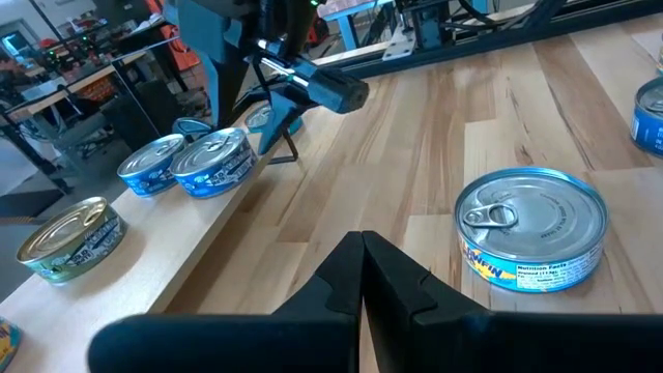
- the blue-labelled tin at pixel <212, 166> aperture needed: 79 mm
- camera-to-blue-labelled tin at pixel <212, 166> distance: 325 mm
